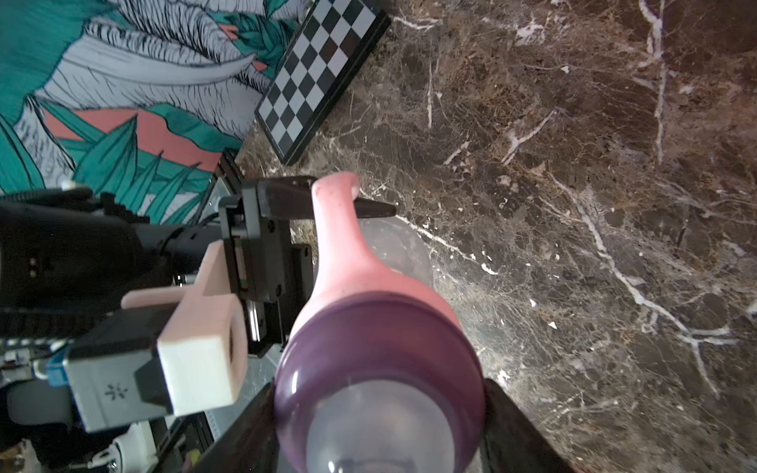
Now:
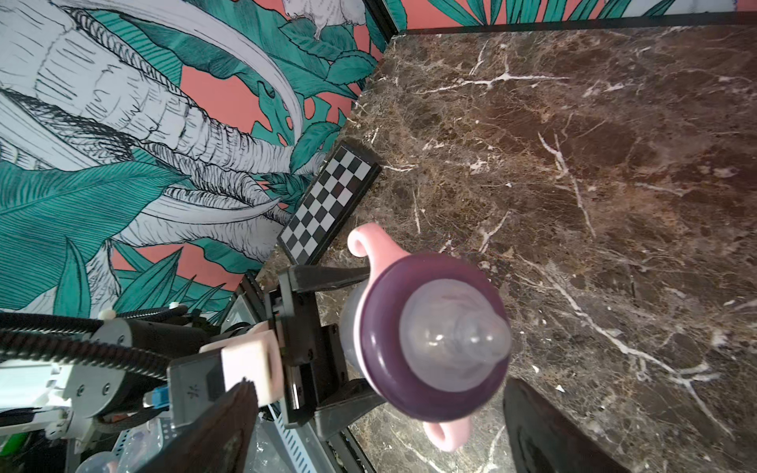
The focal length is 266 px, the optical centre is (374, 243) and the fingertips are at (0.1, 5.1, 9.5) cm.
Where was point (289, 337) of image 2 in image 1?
[253, 268]
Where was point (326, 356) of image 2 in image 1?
[294, 281]
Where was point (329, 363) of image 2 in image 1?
[296, 289]
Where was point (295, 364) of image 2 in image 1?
[259, 301]
